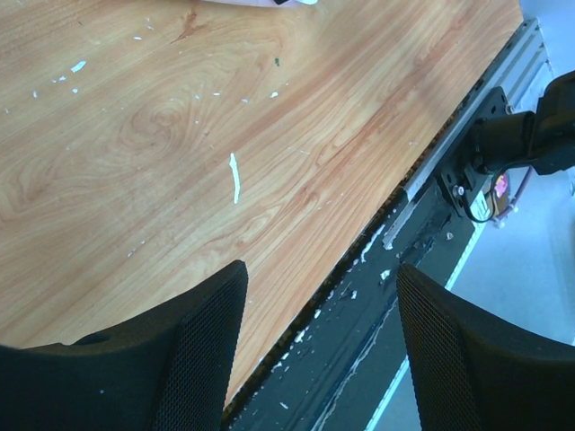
Prompt: How far away does the point at [473, 81] sit from the point where this was shot?
Response: 0.47 meters

Prompt: What's the depth of the point at [516, 340] in this frame?
Response: 0.07 meters

Prompt: What's the z-distance of the table at pixel [113, 135] from the camera?
Response: 0.23 meters

Prompt: From the table at pixel [113, 135], how far is the point at [94, 262]?
Response: 0.07 meters

Prompt: How far from the camera would you say the point at [94, 262] is?
Response: 0.22 meters

Prompt: For the log: distance between the point at [516, 340] and the point at [478, 33]?
Response: 0.52 meters

Prompt: The point at [473, 81] from the point at [14, 127], distance?
Response: 0.47 meters

Prompt: Let me know the depth of the point at [563, 316].
Response: 0.63 meters

